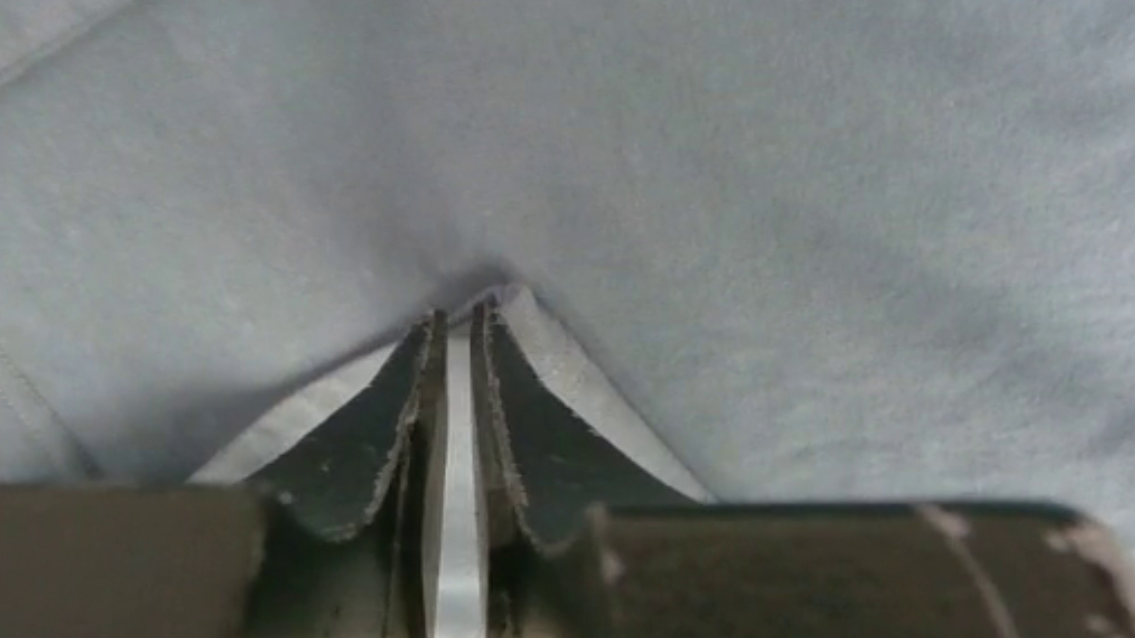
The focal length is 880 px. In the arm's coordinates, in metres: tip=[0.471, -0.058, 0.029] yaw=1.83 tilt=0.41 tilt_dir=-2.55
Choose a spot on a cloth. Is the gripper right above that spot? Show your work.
Cloth: pixel (200, 32)
Spot straight below the gripper: (468, 280)
Error right in the picture ≈ -0.045 m
Error up in the picture ≈ 0.046 m
Picture right, in the arm's axes = (cos(yaw), sin(yaw)) = (cos(1.83), sin(1.83)) = (-0.256, 0.967)
Picture up, in the arm's axes = (-sin(yaw), cos(yaw)) = (-0.967, -0.256)
Move = error right × picture right + error up × picture up = -0.045 × (-0.256, 0.967) + 0.046 × (-0.967, -0.256) = (-0.033, -0.055) m
Goal = tip + move = (0.471, -0.058) + (-0.033, -0.055) = (0.438, -0.113) m
Length of the move = √((-0.033)² + (-0.055)²) = 0.064 m
Lined up (within 0.02 m)? 0.064 ≥ 0.02, so no
